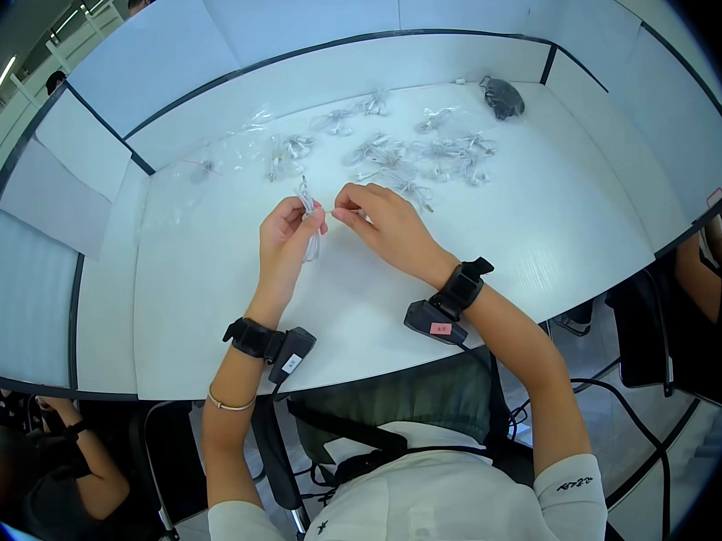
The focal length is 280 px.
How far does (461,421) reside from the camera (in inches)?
14.48

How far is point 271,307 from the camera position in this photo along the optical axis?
0.27 meters

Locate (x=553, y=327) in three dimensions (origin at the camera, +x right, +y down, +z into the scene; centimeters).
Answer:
(68.4, 20.1, 79.5)

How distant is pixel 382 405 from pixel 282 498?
0.23 m

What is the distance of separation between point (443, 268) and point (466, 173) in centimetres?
18.4

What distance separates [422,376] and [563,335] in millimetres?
711

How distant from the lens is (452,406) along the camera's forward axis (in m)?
0.38

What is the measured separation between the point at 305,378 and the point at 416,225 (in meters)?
0.22

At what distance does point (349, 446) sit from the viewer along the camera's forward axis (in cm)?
36.4

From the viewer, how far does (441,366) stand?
43.5cm

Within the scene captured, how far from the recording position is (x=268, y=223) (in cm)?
27.4

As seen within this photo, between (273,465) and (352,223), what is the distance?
0.35 m

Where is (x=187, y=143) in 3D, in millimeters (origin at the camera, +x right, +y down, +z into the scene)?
(-359, -268, 454)

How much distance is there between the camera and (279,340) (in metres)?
0.29

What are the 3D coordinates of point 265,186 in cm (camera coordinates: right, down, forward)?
(-15.0, -13.4, 40.8)

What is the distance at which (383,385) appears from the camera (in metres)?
0.41

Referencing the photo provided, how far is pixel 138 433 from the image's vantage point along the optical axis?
36.9 centimetres
